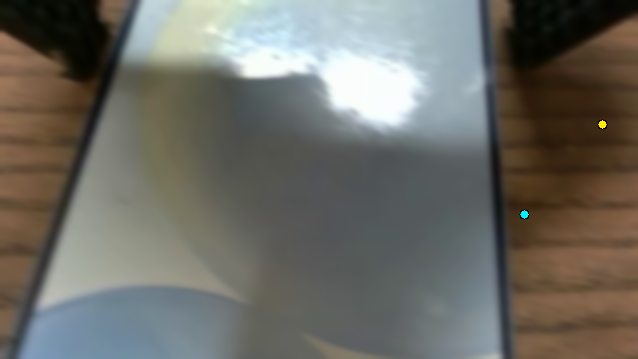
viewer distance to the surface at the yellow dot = 3 inches.
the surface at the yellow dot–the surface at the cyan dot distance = 1 inch.
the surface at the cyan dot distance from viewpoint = 3 inches.
